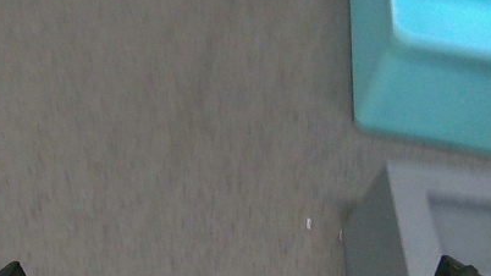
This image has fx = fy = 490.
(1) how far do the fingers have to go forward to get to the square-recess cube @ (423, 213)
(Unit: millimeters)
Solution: 145 mm along the approach axis.
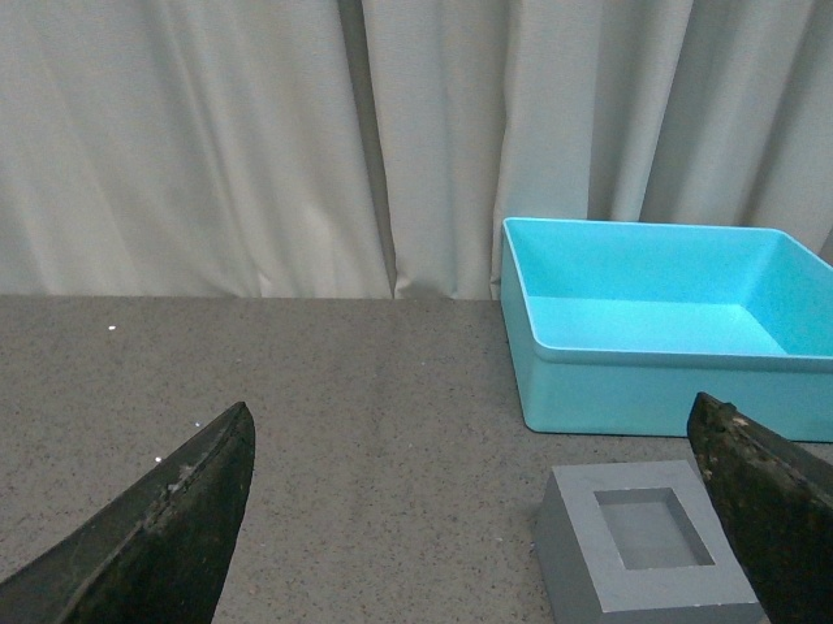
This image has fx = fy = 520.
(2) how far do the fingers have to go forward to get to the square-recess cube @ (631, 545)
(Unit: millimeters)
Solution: 112 mm along the approach axis.
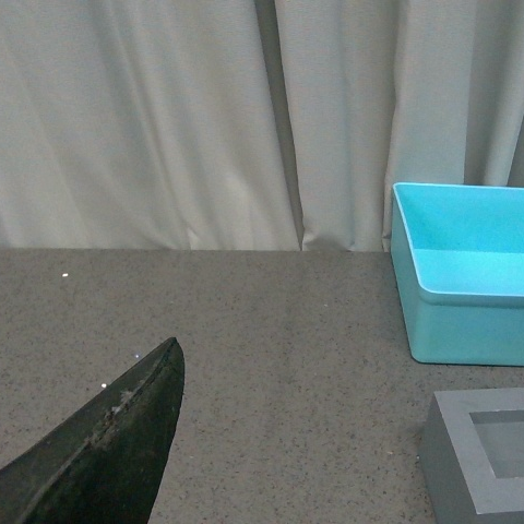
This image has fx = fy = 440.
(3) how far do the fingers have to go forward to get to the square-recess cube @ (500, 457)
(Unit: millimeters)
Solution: 112 mm along the approach axis.
